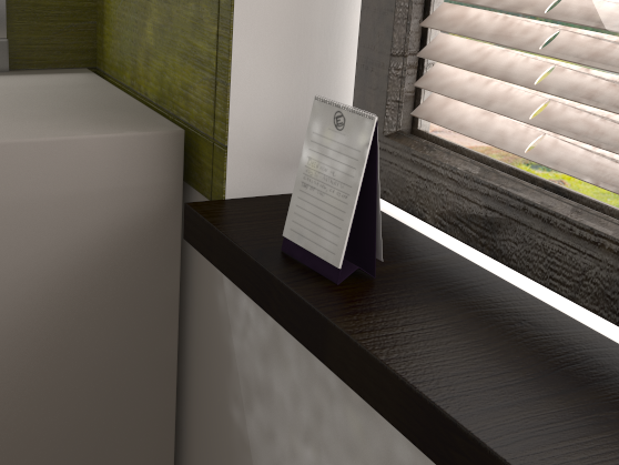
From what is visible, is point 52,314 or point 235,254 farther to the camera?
point 52,314

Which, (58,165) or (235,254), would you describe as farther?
(58,165)

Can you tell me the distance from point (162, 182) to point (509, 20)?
19.6 inches

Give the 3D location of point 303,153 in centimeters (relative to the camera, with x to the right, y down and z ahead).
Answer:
(-1, -8, 104)

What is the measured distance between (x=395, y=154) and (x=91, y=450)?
604 mm

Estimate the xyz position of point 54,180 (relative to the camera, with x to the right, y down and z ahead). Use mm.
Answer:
(-321, -66, 1220)

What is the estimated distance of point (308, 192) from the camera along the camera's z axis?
1.03 metres

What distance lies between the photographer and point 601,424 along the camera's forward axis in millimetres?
767

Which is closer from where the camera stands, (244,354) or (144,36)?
(244,354)

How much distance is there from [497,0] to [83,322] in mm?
670

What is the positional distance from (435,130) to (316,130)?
28.3ft

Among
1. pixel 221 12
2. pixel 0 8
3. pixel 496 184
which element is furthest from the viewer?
pixel 0 8

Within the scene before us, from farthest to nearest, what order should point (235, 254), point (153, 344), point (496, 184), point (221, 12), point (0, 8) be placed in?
1. point (0, 8)
2. point (153, 344)
3. point (221, 12)
4. point (235, 254)
5. point (496, 184)

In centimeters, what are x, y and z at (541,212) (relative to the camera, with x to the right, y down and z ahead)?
(22, -2, 96)

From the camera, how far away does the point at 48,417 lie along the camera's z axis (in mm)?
1323

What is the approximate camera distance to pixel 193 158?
1309 millimetres

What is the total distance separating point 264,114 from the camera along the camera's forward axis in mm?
1224

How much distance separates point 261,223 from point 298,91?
191 mm

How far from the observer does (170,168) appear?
1.29m

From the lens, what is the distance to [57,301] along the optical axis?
1.27 meters

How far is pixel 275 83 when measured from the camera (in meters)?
1.22

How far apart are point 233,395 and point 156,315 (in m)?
0.17

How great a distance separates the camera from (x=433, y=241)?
3.74 feet
